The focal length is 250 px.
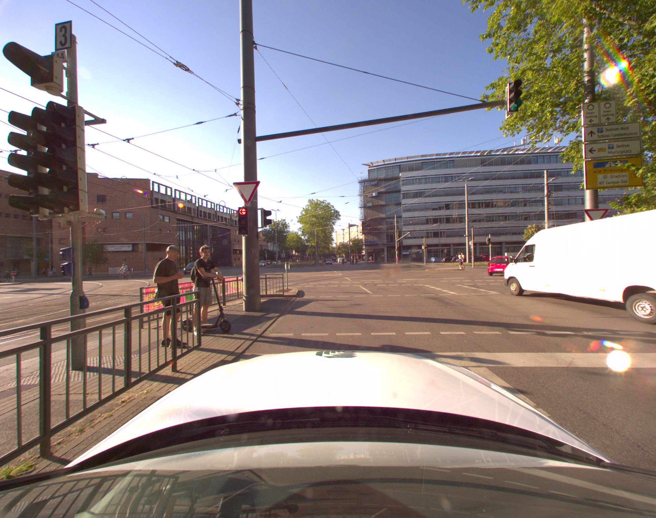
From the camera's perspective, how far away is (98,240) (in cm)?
5170

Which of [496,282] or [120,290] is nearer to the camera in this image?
[496,282]

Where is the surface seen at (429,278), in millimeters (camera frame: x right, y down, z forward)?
(6769, 1465, 17217)

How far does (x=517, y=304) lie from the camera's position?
25.6 feet

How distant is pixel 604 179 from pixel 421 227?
1985 inches

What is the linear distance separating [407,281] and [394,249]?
53.4 metres

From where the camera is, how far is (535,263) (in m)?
8.64

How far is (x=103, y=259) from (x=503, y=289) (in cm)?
6238

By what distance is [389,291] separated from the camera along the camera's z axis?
11.4m

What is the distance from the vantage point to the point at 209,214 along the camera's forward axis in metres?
76.3

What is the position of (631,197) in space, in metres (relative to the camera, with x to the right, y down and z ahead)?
(11.46, -2.27, 9.41)

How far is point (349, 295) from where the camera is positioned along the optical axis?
33.7 feet

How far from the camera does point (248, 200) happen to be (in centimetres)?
749

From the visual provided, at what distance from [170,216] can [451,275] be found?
6395cm

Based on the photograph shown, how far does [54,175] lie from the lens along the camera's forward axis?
125 inches

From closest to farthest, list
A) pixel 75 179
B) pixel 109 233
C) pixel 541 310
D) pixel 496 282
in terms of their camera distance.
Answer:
pixel 75 179
pixel 541 310
pixel 496 282
pixel 109 233

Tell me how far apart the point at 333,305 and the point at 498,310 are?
479cm

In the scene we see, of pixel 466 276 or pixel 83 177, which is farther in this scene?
pixel 466 276

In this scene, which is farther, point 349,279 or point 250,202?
point 349,279

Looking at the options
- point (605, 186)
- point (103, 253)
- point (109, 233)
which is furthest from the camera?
point (109, 233)

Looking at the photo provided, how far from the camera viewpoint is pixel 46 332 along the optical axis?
6077 mm

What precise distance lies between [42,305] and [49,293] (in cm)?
794

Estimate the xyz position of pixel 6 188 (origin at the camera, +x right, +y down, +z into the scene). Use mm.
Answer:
(-65956, -13783, 49682)
